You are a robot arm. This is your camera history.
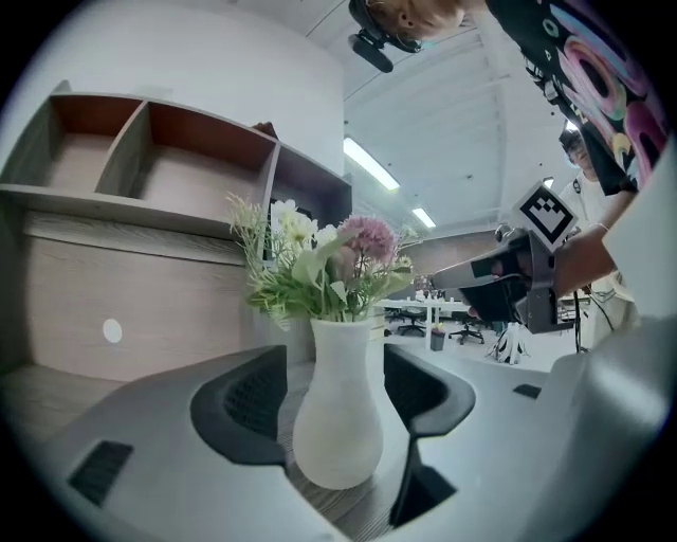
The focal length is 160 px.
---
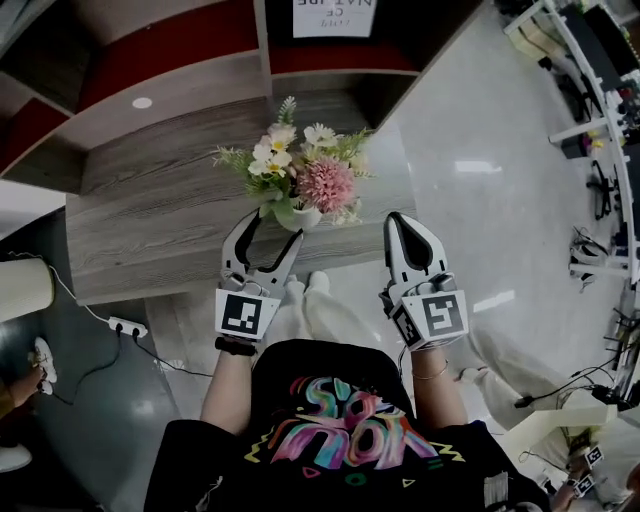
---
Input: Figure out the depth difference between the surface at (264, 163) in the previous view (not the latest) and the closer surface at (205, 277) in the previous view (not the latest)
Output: 5.5 cm
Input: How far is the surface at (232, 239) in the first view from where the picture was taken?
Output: 28.9 cm
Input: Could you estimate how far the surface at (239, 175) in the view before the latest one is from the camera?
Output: 32.9 cm
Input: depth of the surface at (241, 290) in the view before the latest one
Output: 31.0 cm
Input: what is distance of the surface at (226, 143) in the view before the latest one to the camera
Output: 25.1 cm
